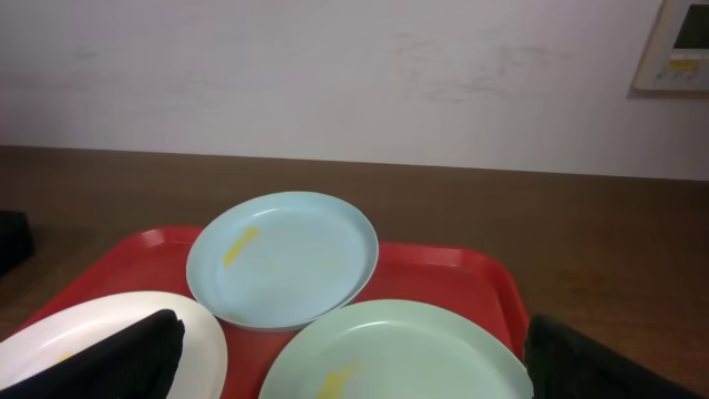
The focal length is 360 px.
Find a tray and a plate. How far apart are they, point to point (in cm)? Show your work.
Tray: at (449, 277), depth ≈ 36.4 cm
Plate: at (394, 349), depth ≈ 28.1 cm
Offset in the image plane ≈ 7.5 cm
Depth offset = 36.4 − 28.1 = 8.3 cm
Total distance = √(offset in the image plane² + depth offset²) = √(7.5² + 8.3²) = 11.2 cm
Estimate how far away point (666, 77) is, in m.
0.494
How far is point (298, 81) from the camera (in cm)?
57.2
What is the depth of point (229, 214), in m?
0.397
